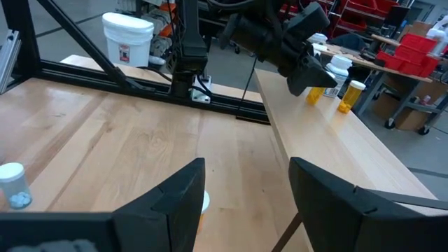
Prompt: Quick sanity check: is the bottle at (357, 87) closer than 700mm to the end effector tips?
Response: yes

